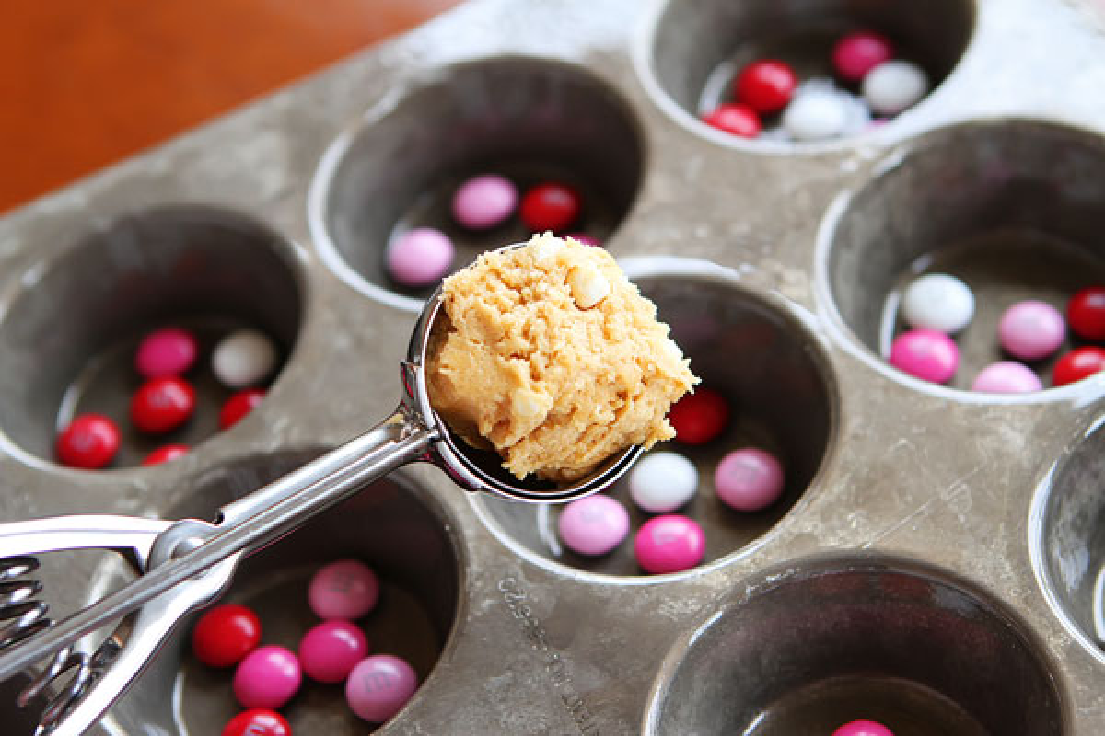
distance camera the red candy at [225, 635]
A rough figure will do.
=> About 35 centimeters from the camera.
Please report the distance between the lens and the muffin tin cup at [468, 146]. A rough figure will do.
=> Close to 42 centimeters.
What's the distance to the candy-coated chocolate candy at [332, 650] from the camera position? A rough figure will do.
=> Depth: 35 centimeters.
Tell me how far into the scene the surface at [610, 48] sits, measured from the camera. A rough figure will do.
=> Depth: 40 centimeters.
